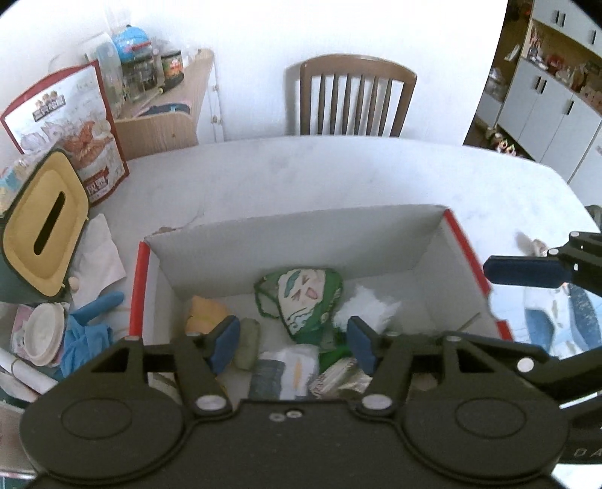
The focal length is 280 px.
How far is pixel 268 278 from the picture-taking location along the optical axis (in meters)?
0.26

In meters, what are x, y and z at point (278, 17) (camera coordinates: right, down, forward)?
(-0.063, -0.795, 0.686)

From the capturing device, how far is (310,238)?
0.23 meters

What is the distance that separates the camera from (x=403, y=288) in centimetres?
29.2

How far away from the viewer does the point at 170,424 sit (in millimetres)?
48

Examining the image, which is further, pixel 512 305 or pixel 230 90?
pixel 230 90

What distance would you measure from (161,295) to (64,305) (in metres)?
0.16

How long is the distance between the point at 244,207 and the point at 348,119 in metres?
0.85

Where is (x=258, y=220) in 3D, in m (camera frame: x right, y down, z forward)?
(-0.030, -0.026, 0.209)

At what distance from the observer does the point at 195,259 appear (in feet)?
0.74

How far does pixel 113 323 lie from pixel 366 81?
3.466 feet

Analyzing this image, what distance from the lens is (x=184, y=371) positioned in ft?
0.24

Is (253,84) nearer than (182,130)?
No

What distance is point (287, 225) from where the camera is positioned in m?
0.22

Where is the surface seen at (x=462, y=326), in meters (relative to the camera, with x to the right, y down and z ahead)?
(0.149, 0.065, 0.215)

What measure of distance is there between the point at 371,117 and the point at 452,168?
647 millimetres

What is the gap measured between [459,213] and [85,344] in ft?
1.67

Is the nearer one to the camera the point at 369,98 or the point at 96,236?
the point at 96,236

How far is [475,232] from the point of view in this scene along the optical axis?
354mm

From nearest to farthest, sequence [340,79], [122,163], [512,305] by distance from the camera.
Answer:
[512,305] < [122,163] < [340,79]

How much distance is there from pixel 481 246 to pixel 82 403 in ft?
1.42

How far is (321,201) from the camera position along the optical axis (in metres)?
0.37

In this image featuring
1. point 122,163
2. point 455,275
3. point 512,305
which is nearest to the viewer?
point 455,275
